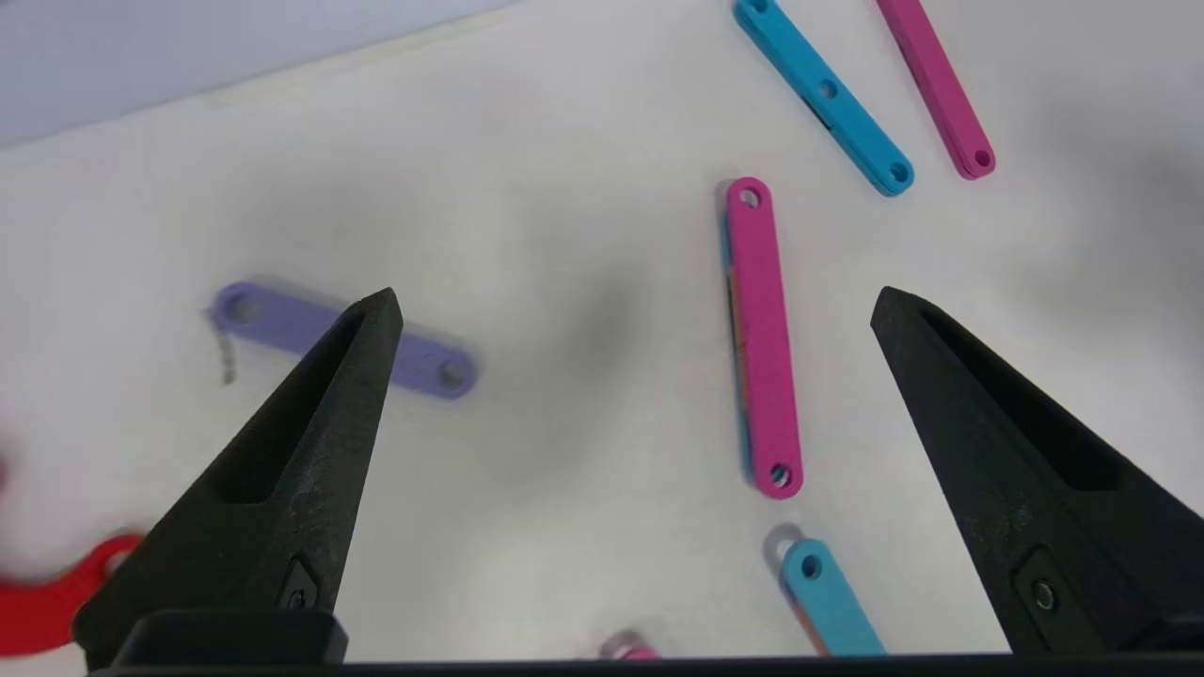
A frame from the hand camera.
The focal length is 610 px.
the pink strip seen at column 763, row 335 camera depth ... 24.0 cm
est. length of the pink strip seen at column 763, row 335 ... 12.9 cm
